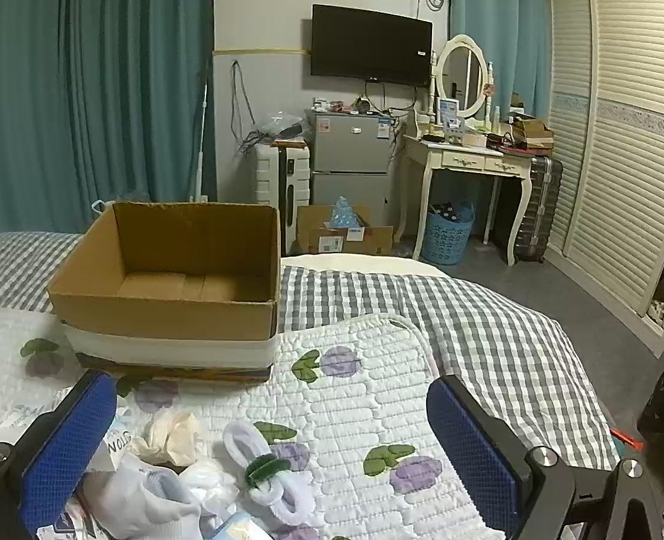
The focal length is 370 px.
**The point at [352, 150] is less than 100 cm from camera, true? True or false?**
False.

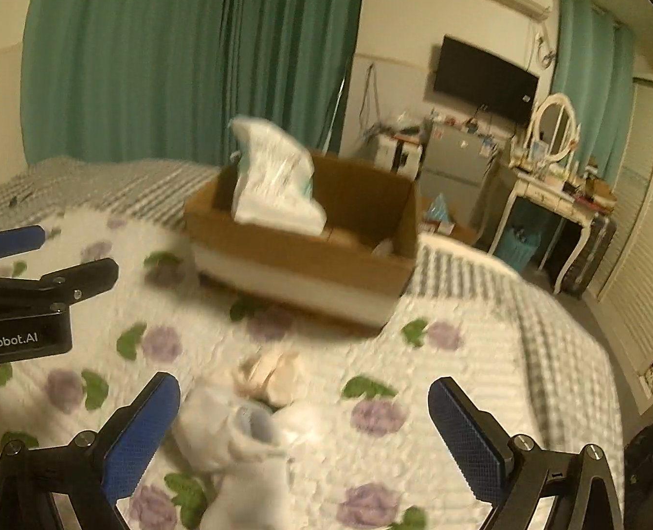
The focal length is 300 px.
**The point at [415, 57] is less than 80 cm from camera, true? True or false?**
False.

